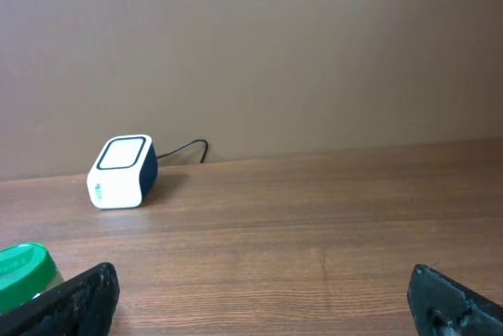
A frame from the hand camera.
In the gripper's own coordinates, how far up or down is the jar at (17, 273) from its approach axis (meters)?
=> down by 0.117
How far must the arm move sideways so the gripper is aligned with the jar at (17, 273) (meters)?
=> left by 0.210
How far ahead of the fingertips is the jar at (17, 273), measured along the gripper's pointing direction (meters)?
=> 0.120
